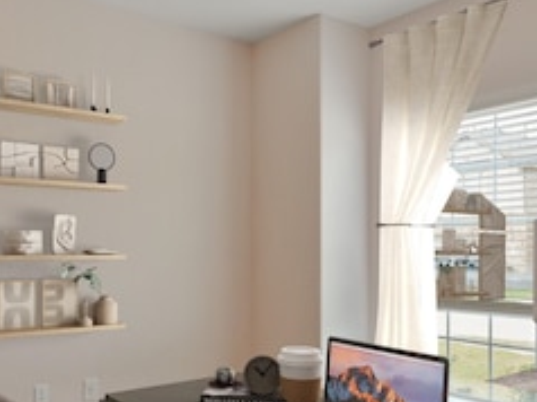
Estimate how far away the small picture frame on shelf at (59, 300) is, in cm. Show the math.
Edge pixels: (58, 278), (58, 327)
Physical span: about 28.5 cm
Apparent span = 327 - 278 = 49 px
Focal length: about 590 px
Depth = focal length * physical span / apparent span = 590 * 28.5 / 49 = 343.2 cm
